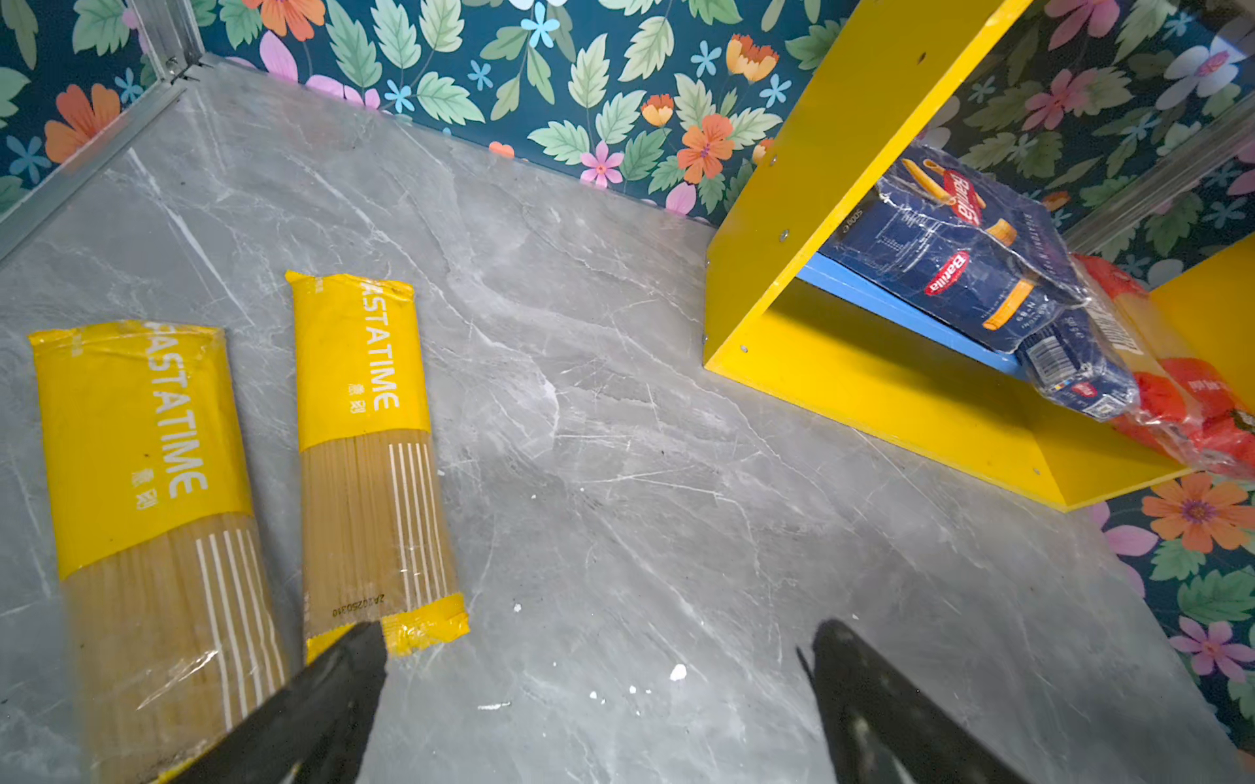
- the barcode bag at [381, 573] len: 25 cm
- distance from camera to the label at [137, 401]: 25 cm
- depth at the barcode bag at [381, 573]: 25 cm
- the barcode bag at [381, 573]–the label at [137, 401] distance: 17 cm
